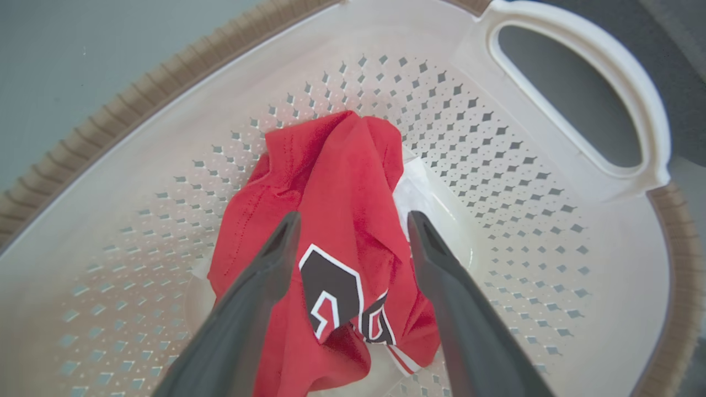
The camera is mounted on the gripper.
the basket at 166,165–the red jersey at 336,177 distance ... 3.6 in
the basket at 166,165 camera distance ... 5.5 in
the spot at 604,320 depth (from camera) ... 5.3 in
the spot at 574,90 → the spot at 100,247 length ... 10.3 in
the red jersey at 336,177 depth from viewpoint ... 6.2 in
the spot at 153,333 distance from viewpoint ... 7.1 in
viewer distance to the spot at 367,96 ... 8.1 in
